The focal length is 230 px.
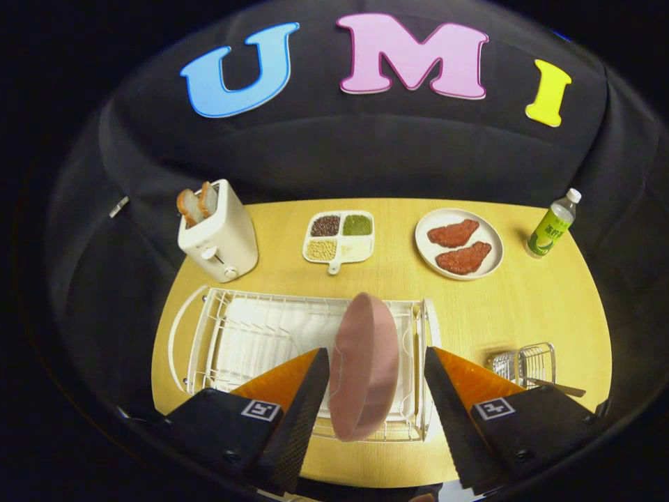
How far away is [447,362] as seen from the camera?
4.02 inches

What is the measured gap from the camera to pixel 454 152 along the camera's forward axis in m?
0.496

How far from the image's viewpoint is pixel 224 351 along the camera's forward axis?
1.221 feet

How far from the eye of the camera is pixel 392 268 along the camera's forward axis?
447 mm

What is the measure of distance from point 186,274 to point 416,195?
723 millimetres

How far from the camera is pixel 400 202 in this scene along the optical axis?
0.580m

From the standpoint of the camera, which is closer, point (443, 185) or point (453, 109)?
point (453, 109)

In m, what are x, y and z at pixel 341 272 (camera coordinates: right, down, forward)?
(0.013, 0.049, 0.462)

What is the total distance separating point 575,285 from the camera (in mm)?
304

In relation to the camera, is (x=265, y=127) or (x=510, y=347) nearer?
(x=510, y=347)

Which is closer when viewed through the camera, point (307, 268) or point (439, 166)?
point (307, 268)

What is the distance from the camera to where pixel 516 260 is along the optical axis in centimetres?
39.5

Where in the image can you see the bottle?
(550,227)

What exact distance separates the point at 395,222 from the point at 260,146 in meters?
0.420

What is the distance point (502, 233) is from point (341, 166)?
46.4cm

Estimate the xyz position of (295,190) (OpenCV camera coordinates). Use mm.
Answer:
(-122, -203, 654)

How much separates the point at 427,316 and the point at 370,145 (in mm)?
476

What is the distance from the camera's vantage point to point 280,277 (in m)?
0.478
